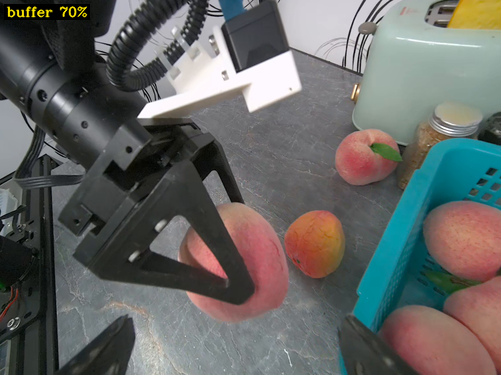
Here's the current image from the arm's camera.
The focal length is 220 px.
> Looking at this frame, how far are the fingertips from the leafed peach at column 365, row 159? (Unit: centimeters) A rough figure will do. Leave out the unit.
27
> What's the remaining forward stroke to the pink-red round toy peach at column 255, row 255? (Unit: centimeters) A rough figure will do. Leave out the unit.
3
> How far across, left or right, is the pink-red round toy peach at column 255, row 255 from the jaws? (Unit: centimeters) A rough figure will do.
1 right
